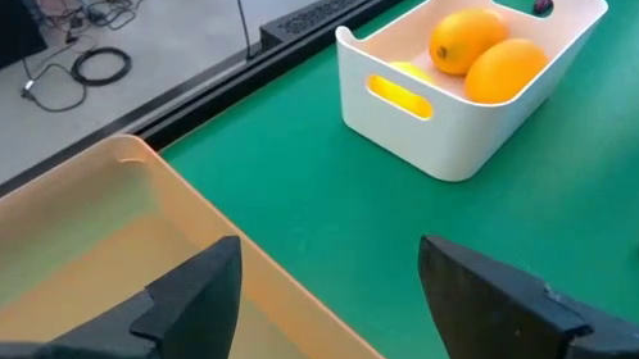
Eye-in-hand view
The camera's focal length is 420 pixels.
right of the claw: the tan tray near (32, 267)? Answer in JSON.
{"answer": false}
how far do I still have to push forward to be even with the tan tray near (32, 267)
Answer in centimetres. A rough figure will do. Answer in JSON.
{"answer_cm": 13}
